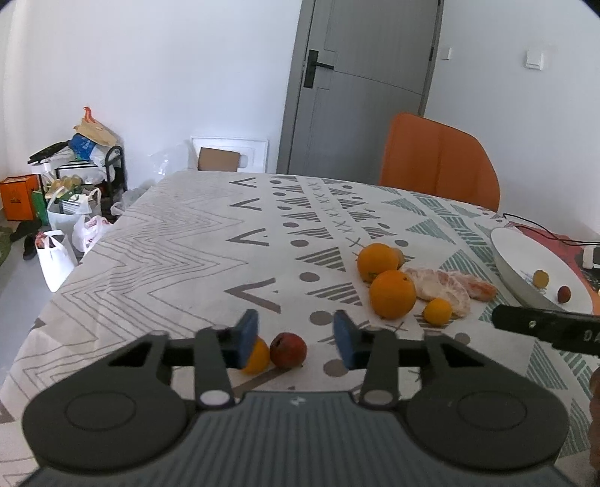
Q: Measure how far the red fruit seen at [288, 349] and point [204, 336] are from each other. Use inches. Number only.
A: 3.3
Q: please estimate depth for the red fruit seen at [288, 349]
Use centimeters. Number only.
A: 16.5
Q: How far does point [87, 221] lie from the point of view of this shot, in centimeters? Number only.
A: 113.8
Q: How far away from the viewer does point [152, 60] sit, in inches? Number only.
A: 46.2
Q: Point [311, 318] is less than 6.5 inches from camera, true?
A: No
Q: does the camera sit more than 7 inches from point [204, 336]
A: No
